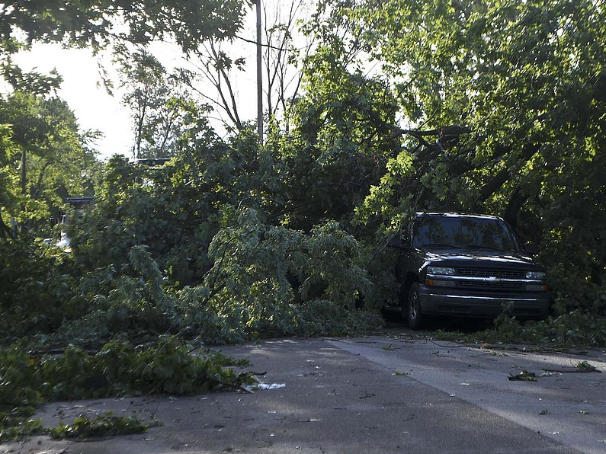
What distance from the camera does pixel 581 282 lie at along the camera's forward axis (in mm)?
16262

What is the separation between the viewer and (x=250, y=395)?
346 inches

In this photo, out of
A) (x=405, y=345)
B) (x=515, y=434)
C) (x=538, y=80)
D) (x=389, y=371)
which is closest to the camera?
(x=515, y=434)

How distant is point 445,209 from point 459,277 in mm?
3920

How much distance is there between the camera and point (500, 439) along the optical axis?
21.5 feet

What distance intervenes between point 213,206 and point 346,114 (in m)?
3.59

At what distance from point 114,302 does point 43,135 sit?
961 inches

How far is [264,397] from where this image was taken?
8.65 meters

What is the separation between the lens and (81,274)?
55.3 feet

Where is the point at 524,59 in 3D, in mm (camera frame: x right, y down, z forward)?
(3880, -2950, 15760)

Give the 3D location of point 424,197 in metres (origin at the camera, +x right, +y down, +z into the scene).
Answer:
(2.54, -0.61, 18.74)

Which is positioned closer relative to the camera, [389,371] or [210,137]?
[389,371]

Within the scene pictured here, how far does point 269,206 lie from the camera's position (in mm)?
20256

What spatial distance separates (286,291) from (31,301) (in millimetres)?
4177

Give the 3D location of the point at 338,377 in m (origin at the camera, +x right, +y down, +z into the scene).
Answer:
(0.38, 1.64, 9.80)

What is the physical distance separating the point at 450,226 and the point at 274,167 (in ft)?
15.1

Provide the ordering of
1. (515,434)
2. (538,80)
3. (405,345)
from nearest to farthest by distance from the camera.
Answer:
(515,434) → (405,345) → (538,80)

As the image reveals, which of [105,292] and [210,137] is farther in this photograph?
[210,137]

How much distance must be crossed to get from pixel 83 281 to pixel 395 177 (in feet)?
22.6

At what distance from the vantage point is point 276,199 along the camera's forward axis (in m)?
19.8

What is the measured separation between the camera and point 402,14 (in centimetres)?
2005

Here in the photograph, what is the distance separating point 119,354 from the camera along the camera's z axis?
9394 mm

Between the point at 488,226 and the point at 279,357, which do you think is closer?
the point at 279,357
